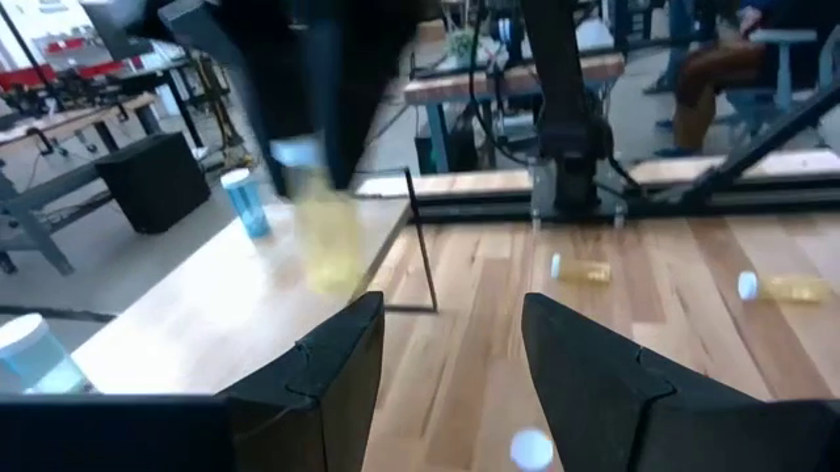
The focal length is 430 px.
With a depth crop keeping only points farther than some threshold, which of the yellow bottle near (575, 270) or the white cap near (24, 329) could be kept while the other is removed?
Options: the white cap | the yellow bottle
the yellow bottle
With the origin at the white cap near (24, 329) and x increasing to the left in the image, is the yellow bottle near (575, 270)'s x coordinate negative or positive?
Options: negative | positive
negative
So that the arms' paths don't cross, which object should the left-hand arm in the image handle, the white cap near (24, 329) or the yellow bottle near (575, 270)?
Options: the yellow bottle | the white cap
the white cap
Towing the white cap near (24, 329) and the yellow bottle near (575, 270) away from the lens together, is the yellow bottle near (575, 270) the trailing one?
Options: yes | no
no
